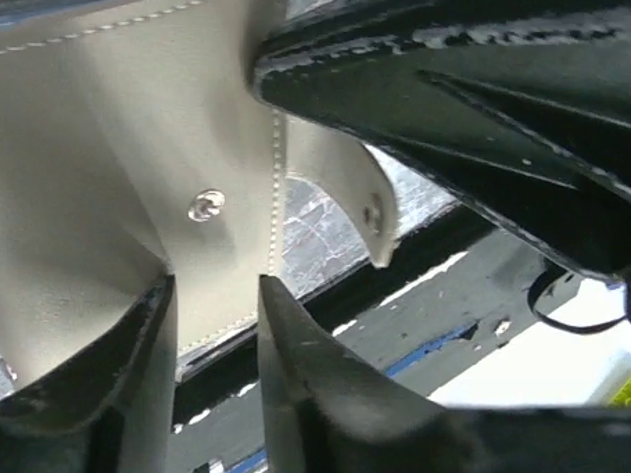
(1) How far back from the lens is the point at (504,32) (inches)? Roughly is fine.
Solution: 3 inches.
(2) From the camera, how far is the point at (390,341) (inches)? Roughly is fine.
Solution: 11 inches.
(3) Estimate the camera's range to the point at (40,282). (in inches) Roughly is fine.
Solution: 5 inches.
(4) When you look at this picture and think about how far things are from the camera, which would you say is nearer, the point at (179,264) or the point at (580,294)?
Solution: The point at (179,264).
